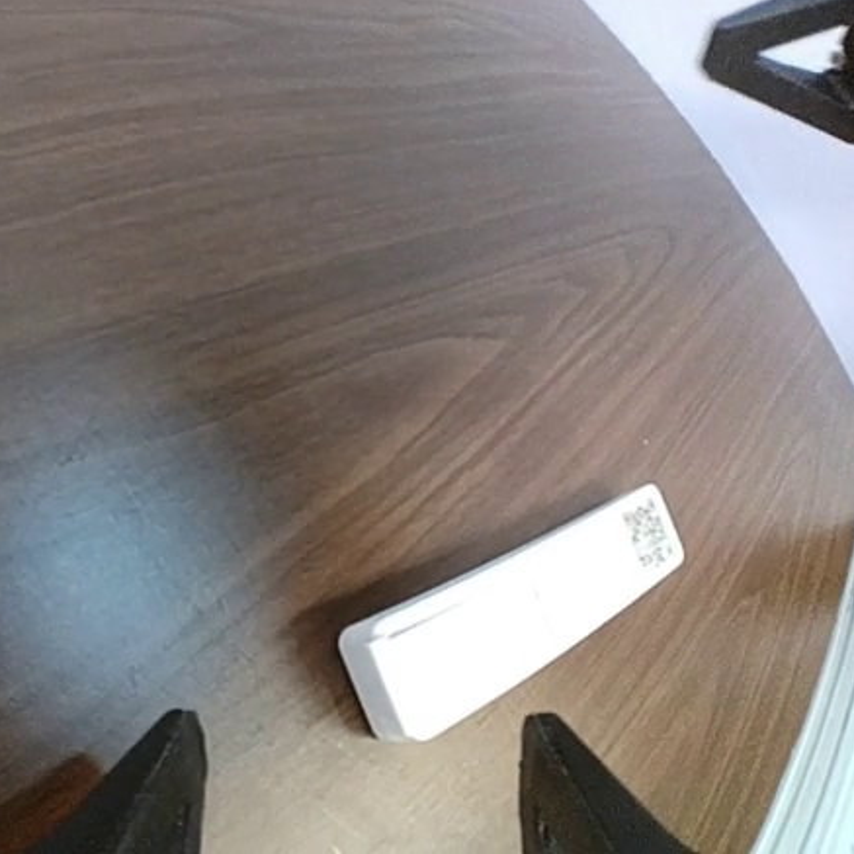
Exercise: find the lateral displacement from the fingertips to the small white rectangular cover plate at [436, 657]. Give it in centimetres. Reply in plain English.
Something like 2 cm right.
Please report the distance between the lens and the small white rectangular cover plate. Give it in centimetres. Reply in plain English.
16 cm from the camera.
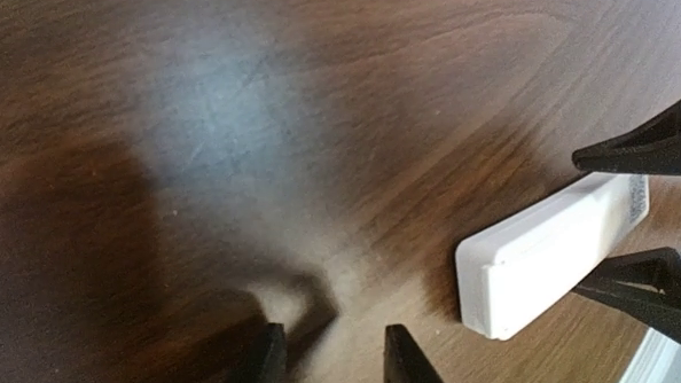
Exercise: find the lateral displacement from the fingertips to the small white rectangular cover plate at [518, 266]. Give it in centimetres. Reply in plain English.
Something like 6 cm right.
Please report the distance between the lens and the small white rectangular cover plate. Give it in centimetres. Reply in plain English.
11 cm from the camera.
